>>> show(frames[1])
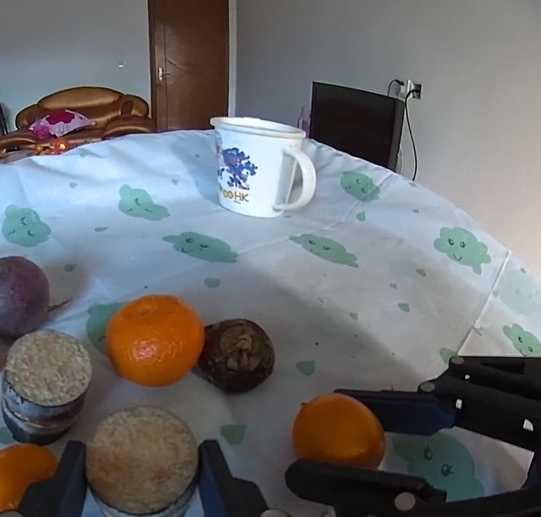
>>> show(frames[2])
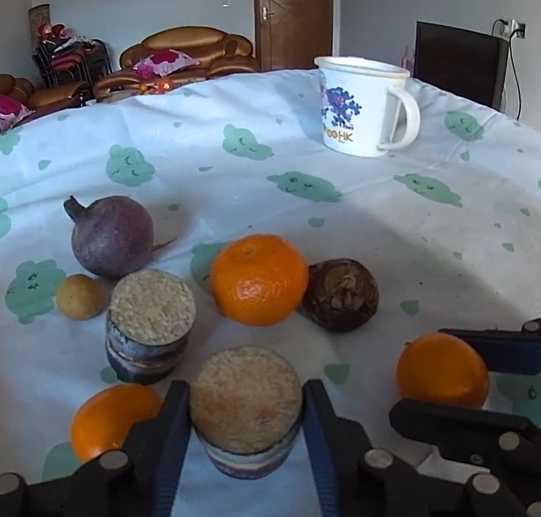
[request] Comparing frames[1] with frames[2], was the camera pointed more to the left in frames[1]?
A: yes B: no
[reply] B
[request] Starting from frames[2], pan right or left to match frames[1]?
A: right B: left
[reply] A
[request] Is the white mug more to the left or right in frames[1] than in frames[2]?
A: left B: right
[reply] A
